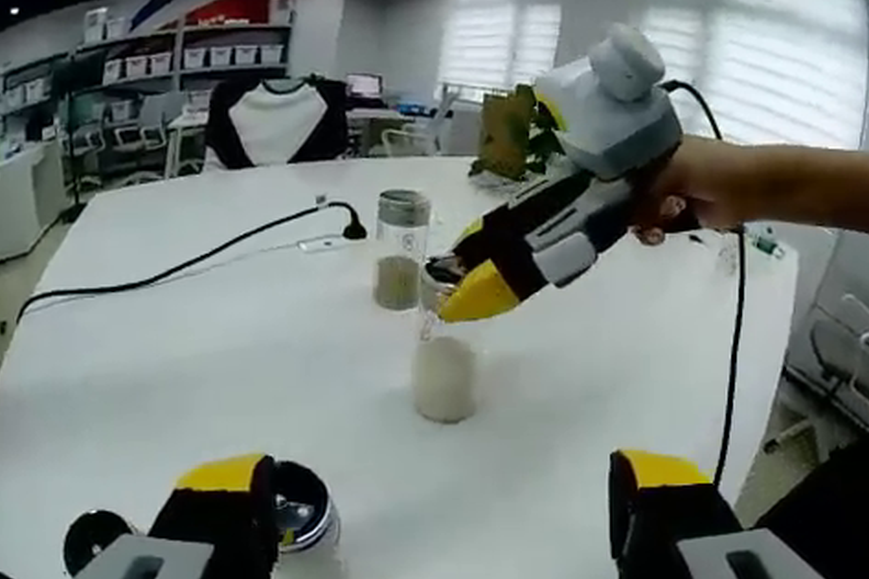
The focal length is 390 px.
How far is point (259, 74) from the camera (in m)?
3.784
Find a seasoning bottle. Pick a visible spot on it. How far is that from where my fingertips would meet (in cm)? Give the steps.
Where the fingertips would meet: at (438, 438), depth ~ 12.4 cm
Seasoning bottle: at (403, 210), depth ~ 37.5 cm
Forward = object depth - fingertip depth = 37.5 - 12.4 = 25.1 cm
Right of the fingertips ~ -4.0 cm
Down from the fingertips ~ -12.8 cm
Distance = sqrt(forward**2 + right**2 + down**2) = sqrt(25.1**2 + (-4.0)**2 + (-12.8)**2) = 28.5 cm
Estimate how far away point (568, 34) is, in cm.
246.9
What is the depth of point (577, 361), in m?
0.384
